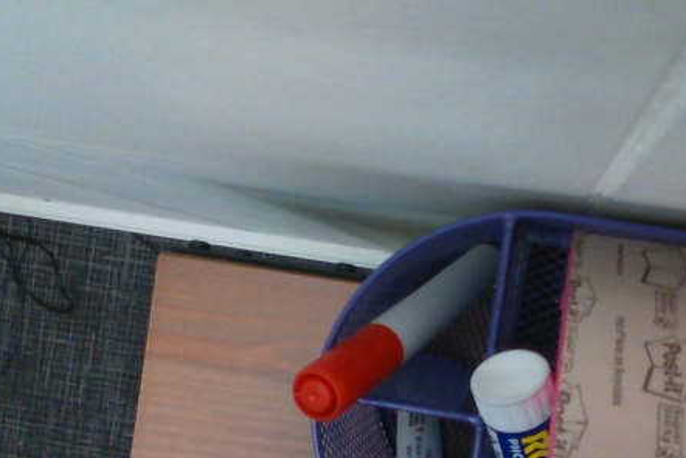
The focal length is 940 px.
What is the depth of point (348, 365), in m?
0.235
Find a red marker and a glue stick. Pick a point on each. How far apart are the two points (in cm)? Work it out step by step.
Red marker: pixel (370, 356), depth ≈ 24.5 cm
Glue stick: pixel (511, 384), depth ≈ 23.0 cm
Difference in the image plane ≈ 3.6 cm
Depth difference = 24.5 - 23.0 = 1.5 cm
Total distance = √(difference in the image plane² + depth difference²) = √(3.6² + 1.5²) = 3.9 cm
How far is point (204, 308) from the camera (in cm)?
36.3
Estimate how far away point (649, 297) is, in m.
0.249
